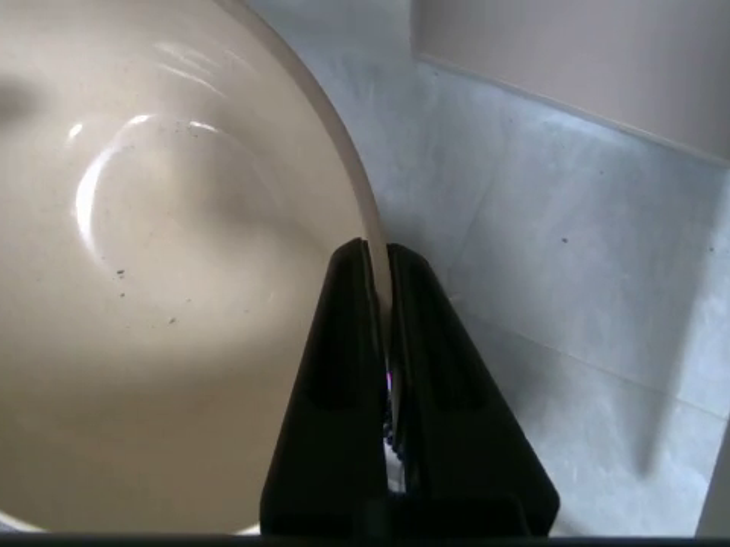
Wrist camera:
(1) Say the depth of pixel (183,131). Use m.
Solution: Roughly 0.154 meters.
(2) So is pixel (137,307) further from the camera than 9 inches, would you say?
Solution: nope
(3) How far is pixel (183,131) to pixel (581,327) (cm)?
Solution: Roughly 57.6 centimeters.
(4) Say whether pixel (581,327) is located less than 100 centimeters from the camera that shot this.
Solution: yep
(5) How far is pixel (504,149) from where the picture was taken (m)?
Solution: That's 0.602 meters.
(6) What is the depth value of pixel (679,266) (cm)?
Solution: Close to 59.9 centimeters.
